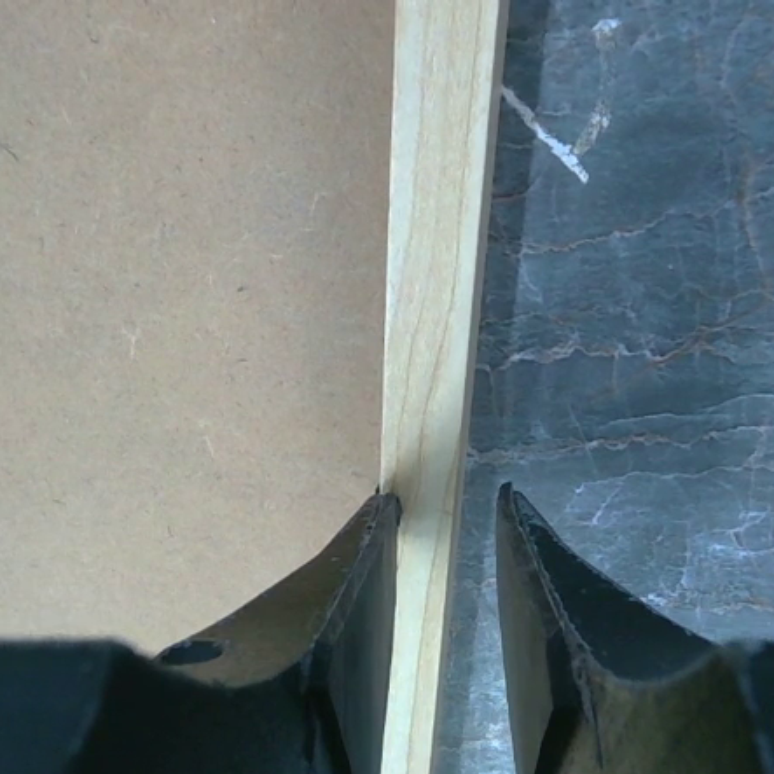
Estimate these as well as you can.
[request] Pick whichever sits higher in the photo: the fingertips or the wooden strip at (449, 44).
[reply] The wooden strip at (449, 44)
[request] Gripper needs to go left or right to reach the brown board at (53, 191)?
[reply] Left
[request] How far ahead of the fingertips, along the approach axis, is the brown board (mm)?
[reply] About 40 mm
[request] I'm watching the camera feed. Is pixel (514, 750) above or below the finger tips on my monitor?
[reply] Below
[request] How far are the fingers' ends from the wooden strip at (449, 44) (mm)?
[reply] About 82 mm
